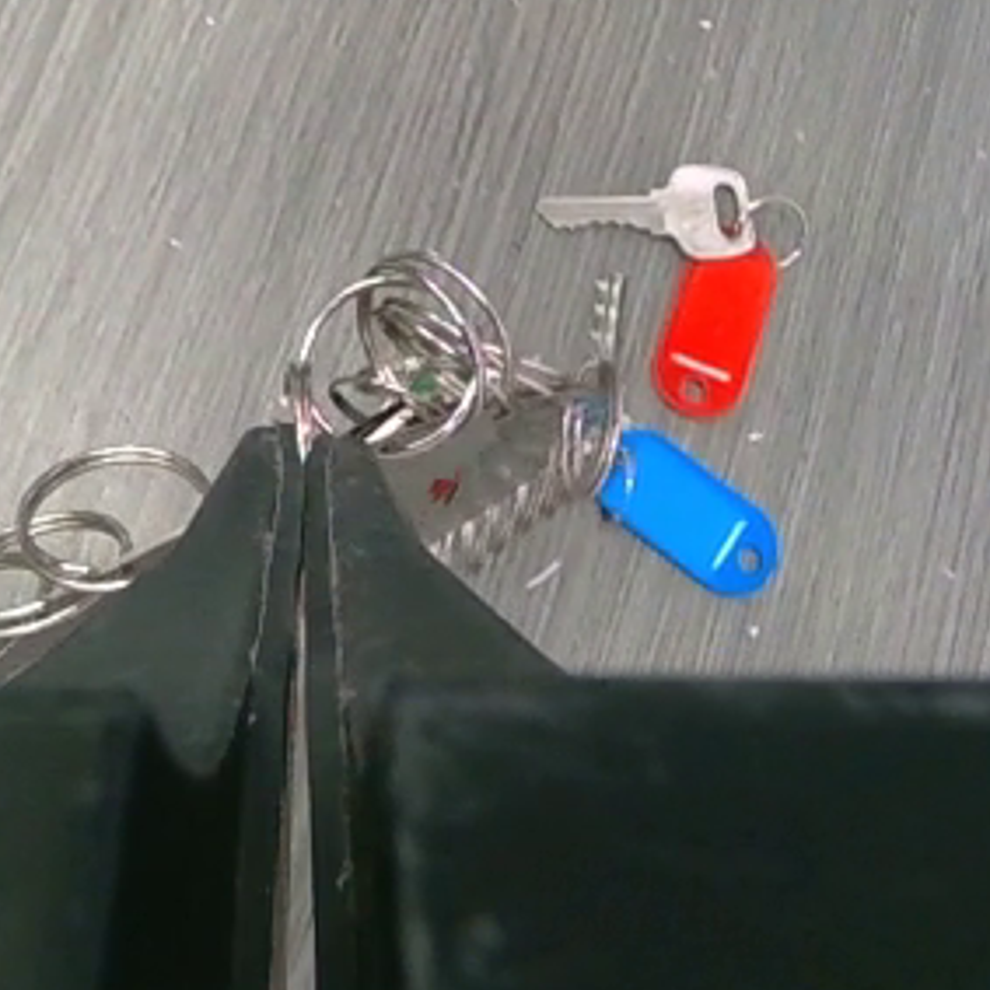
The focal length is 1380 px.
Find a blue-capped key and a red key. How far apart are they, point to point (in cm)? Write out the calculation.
Blue-capped key: pixel (666, 495), depth ≈ 31.4 cm
Red key: pixel (711, 334), depth ≈ 32.6 cm
Offset in the image plane ≈ 3.9 cm
Depth offset = 32.6 − 31.4 = 1.2 cm
Straight-line distance = √(offset in the image plane² + depth offset²) = √(3.9² + 1.2²) = 4.1 cm
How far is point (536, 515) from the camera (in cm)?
30.9
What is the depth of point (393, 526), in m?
0.113
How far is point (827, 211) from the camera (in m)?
0.341
